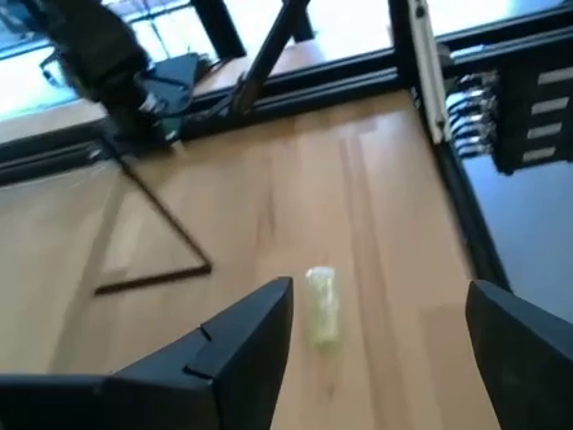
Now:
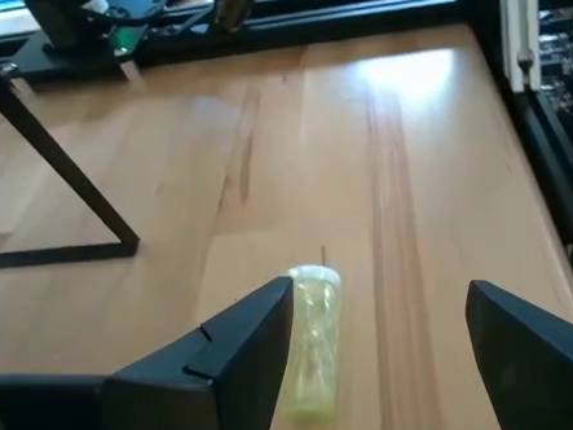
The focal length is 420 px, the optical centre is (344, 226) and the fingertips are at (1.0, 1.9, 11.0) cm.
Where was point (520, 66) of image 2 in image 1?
[437, 125]
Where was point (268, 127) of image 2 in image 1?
[280, 179]
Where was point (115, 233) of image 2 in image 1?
[197, 258]
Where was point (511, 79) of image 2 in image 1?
[433, 135]
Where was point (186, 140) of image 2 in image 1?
[227, 194]
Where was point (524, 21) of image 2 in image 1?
[436, 95]
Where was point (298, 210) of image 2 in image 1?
[306, 233]
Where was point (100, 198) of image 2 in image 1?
[183, 235]
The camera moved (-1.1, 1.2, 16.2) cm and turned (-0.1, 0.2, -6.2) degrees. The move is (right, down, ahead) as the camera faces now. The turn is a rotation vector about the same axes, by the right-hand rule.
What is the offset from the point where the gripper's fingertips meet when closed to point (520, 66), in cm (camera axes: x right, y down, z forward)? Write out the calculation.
In image 1: (437, 125)
Lens distortion: small
Corrected for the turn = (437, 125) rotated by (0.1, -0.2, 6.2) degrees = (446, 135)
Parallax in x = 446 - 520 = -74 px
Pixels from centre = 446 - 344 = 102 px
Depth = (focal length × move right - pixels from centre × move ahead) / parallax = (420 × (-1.1) - 102 × 16.2) / (-74) = (-462 - 1652.4) / (-74) = -2114.4 / (-74) = 28.6 cm
Right of the camera ≈ 12.1 cm
Down from the camera ≈ -11.0 cm
From the fingertips = (right, down, depth) - fingertips = (12.1, -11.0, 28.6) - (1.0, 1.9, 11.0) = (11.1, -12.9, 17.6) cm
Is that point where the fingertips would close? no
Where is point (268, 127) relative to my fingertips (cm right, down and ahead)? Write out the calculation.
In image 1: (280, 179)
Lens distortion: small
Corrected for the turn = (280, 179) rotated by (0.1, -0.2, 6.2) degrees = (284, 172)
Parallax in y = 172 - 127 = 45 px
Pixels from centre = 172 - 226 = -54 px
Depth = (focal length × move down - pixels from centre × move ahead) / parallax = (420 × 1.2 - (-54) × 16.2) / 45 = (504 - (-874.8)) / 45 = 1378.8 / 45 = 30.6 cm
Right of the camera = (x - centre x) × depth / focal length = (268 - 344) × 30.6 / 420 = -5.5 cm
Down from the camera = (y - centre y) × depth / focal length = (127 - 226) × 30.6 / 420 = -7.2 cm
From the fingertips = (right, down, depth) - fingertips = (-5.5, -7.2, 30.6) - (1.0, 1.9, 11.0) = (-6.5, -9.1, 19.6) cm
Is that point where the fingertips would close? no
